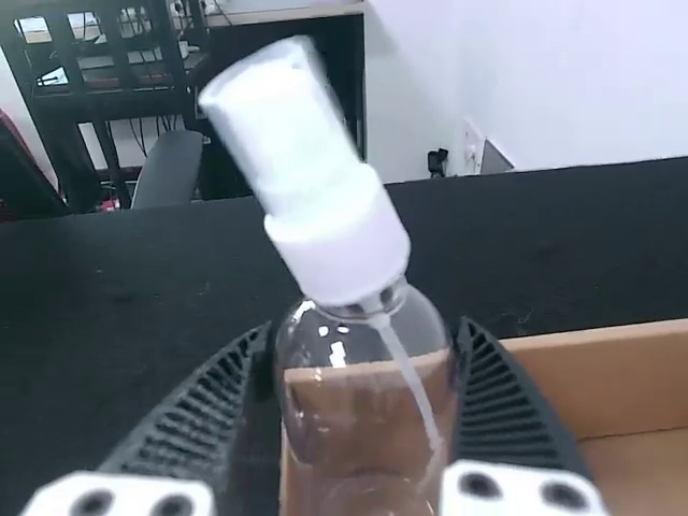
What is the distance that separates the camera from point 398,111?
5.481ft

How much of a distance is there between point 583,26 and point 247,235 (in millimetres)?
734

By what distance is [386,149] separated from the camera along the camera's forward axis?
5.798 feet

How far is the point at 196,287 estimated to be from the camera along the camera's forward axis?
272mm

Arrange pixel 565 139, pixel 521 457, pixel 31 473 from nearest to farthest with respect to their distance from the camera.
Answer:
pixel 521 457
pixel 31 473
pixel 565 139

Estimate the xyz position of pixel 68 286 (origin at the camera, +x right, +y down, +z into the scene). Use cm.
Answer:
(-15.7, 2.0, 28.6)

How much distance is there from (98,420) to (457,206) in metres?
0.23

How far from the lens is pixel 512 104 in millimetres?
1079

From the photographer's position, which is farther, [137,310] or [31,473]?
[137,310]

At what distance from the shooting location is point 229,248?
0.974ft

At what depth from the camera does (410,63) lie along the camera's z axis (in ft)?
5.12

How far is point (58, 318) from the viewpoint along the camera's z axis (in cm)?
26.4

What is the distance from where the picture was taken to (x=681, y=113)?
59.5 cm

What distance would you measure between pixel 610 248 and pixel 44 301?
318 millimetres

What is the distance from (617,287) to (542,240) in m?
0.05

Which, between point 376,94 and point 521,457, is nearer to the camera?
point 521,457

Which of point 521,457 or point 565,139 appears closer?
point 521,457

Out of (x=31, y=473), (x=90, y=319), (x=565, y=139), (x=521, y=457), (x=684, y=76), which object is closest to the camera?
(x=521, y=457)

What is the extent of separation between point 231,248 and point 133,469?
220 millimetres

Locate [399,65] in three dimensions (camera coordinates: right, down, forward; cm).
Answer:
(20.1, -60.8, 157.9)

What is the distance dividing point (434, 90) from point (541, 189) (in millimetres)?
1344

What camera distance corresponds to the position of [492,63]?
1.15 m

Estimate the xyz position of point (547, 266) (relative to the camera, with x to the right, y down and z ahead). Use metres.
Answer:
(0.113, 0.007, 0.263)
